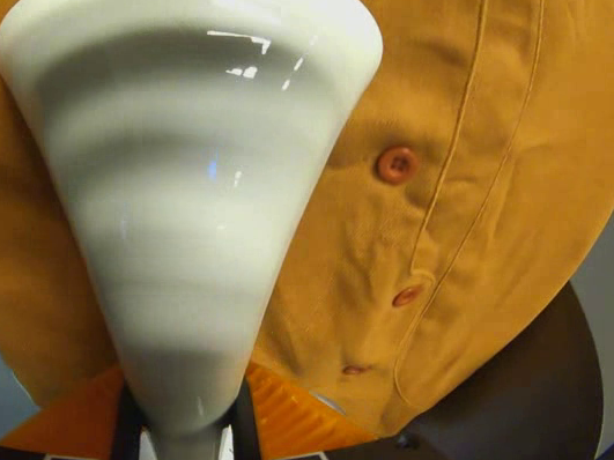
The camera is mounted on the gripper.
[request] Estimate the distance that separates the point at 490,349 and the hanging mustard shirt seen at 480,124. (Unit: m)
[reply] 0.196 m
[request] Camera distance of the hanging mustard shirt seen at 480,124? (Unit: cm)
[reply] 13.2 cm
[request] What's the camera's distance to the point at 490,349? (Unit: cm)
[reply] 24.5 cm
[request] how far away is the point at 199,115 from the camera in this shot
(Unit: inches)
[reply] 3.1 in
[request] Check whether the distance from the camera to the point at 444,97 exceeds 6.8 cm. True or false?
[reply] true
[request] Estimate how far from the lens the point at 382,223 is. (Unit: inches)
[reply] 6.2 in
